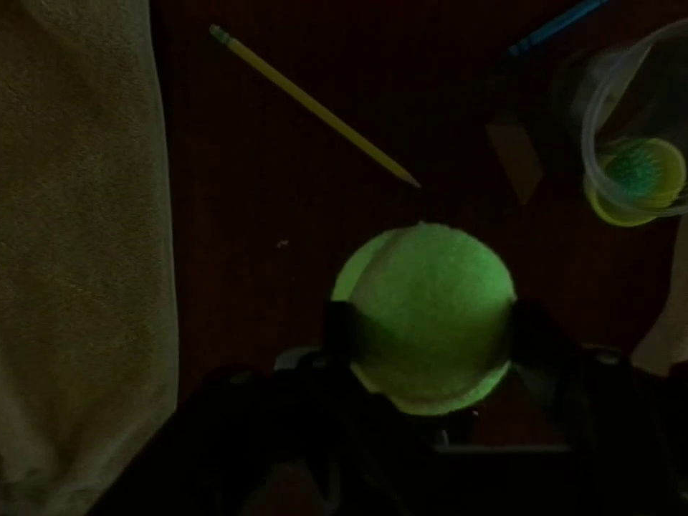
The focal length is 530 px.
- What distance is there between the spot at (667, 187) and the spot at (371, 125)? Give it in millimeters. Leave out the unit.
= 201
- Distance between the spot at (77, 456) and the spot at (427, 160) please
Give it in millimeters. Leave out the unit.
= 396
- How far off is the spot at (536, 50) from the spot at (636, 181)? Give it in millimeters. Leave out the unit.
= 109
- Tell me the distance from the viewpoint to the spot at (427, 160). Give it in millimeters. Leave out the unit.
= 375
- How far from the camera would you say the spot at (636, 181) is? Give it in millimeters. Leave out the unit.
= 351
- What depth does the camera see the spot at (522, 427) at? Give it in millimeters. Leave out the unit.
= 492
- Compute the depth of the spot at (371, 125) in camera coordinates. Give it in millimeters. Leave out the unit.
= 364
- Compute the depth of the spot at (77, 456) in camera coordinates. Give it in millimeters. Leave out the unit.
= 465
